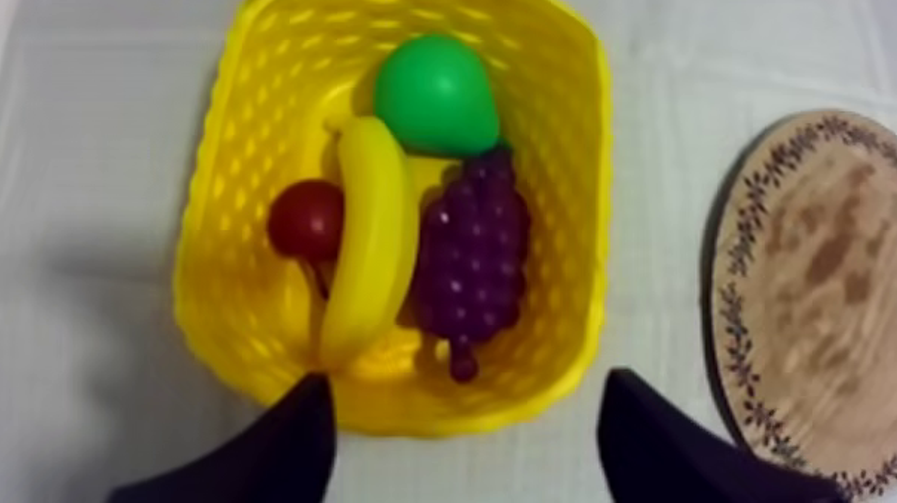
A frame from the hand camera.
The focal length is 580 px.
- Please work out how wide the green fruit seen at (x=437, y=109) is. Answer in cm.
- 7 centimeters
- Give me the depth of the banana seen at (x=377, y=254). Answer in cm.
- 29 centimeters
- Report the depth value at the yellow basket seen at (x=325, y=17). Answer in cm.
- 30 centimeters
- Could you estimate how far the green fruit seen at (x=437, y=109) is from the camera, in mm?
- 310 millimeters
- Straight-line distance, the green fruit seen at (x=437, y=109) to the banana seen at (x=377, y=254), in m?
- 0.09 meters
